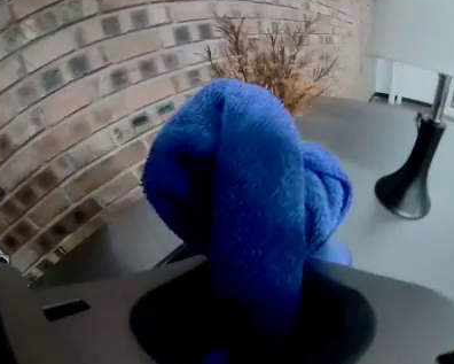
Input: Give me the range from the camera to the point at [172, 184]. Reply in plain English.
Output: The distance from the camera to the point at [172, 184] is 0.071m.
Input: Is the cloth at pixel [249, 185] at a shallower depth than the point at [110, 152]? Reply YES or NO.
Output: YES.
Input: is the point at [187, 150] more distant from the lens than the point at [116, 232]
Reply YES or NO.
Output: NO.
